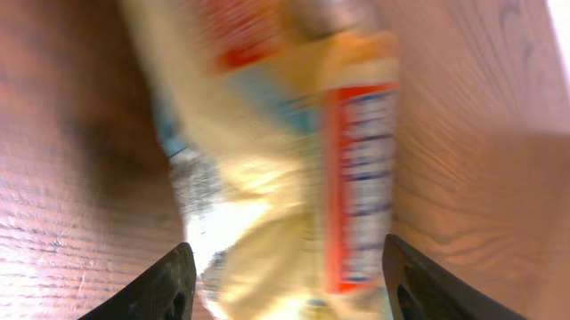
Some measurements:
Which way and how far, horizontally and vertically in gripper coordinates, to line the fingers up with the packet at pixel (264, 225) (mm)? Left by 10 mm; down by 25 mm.
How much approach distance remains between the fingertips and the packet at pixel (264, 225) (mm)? About 53 mm.
